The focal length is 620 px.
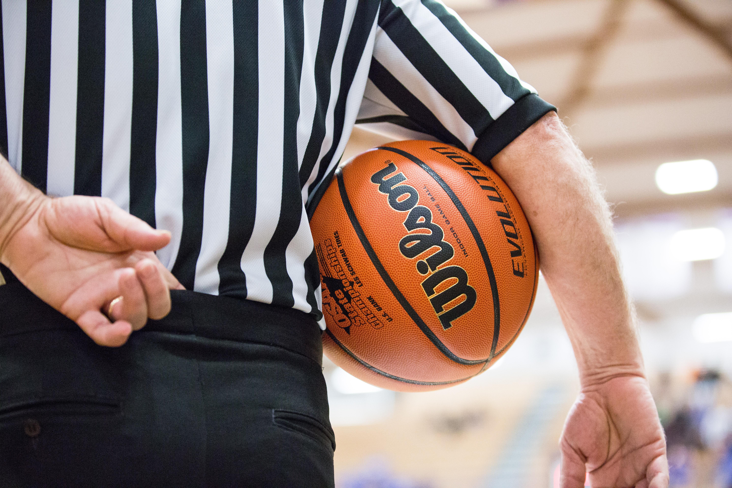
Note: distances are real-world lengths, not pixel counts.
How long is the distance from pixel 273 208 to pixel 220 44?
28cm

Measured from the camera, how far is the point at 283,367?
900 mm

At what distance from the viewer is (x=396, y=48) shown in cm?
118

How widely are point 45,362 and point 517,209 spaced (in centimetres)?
87

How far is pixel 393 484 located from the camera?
947cm

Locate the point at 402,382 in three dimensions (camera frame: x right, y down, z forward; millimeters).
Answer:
(75, 290, 1285)

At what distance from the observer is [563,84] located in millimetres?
6301

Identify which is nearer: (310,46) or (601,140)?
(310,46)

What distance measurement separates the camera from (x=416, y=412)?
10.1 metres

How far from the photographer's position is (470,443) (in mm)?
9734

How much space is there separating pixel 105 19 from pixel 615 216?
1193 mm

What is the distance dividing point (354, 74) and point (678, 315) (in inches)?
403

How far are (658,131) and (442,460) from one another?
577 centimetres

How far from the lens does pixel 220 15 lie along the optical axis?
0.99m

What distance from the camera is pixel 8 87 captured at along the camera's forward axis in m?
0.88

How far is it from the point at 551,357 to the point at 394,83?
9.52 meters

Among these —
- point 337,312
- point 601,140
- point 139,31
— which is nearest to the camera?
point 139,31

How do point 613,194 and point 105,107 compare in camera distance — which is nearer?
point 105,107

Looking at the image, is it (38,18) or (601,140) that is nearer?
(38,18)

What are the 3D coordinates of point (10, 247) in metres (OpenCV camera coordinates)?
(-0.45, 0.00, 0.77)

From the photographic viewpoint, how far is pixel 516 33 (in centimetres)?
543

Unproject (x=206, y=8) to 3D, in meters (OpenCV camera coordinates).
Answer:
(-0.25, -0.37, 0.98)

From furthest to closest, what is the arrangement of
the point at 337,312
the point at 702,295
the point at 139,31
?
the point at 702,295 > the point at 337,312 > the point at 139,31
